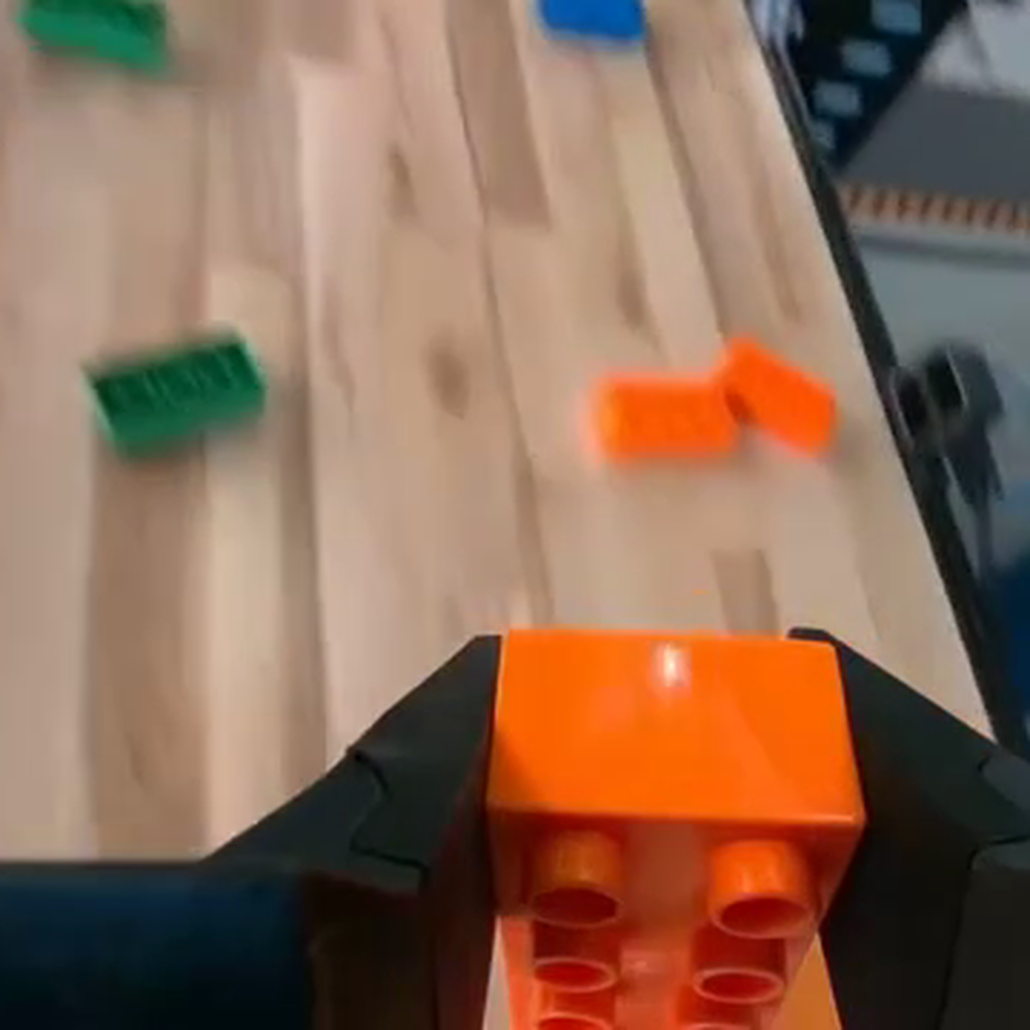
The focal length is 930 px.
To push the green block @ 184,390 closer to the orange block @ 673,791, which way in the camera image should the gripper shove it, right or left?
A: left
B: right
B
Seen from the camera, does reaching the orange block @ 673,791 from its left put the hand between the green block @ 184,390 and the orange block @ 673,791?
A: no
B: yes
B
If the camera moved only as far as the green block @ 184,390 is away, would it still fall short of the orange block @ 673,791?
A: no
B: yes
A
